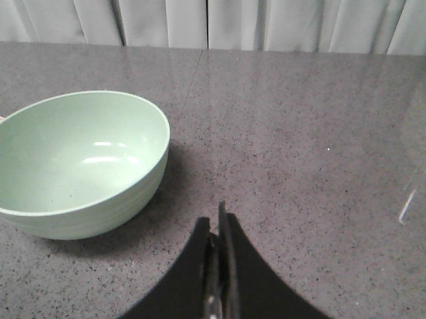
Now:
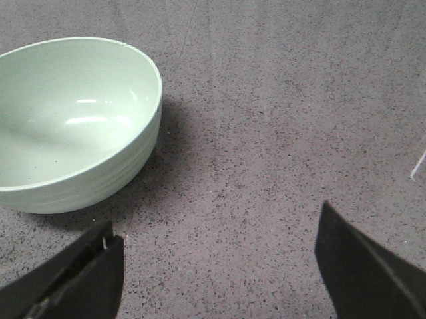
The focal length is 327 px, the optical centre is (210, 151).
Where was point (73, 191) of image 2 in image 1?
[91, 217]
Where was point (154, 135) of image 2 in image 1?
[161, 174]
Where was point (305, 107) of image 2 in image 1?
[294, 152]
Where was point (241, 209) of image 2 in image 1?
hidden
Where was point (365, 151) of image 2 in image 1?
[346, 191]
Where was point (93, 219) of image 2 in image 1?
[103, 247]
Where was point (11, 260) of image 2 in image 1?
[27, 282]
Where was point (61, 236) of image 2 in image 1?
[73, 262]
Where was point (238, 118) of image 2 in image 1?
[234, 160]
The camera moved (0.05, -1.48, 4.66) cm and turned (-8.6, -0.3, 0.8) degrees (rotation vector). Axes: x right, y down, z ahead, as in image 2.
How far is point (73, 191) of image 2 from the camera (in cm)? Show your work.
Match in image 1: (91, 217)
Lens distortion: small
Without the rotation = (91, 217) rotated by (8.6, 0.3, -0.8) degrees = (96, 169)
Parallax in x = 96 - 73 = 23 px
Pixels from centre = 96 - 210 = -114 px
Depth = (focal length * move right - pixels from centre * move ahead) / parallax = (327 * 0.05 - (-114) * 4.66) / 23 = (16.35 - (-531.24)) / 23 = 547.59 / 23 = 23.8 cm
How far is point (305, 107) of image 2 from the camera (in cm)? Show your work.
Match in image 1: (294, 152)
Lens distortion: small
Without the rotation = (294, 152) rotated by (8.6, 0.3, -0.8) degrees = (296, 101)
Parallax in x = 296 - 305 = -9 px, too small to triangulate
Estimated depth ≈ 40.7 cm
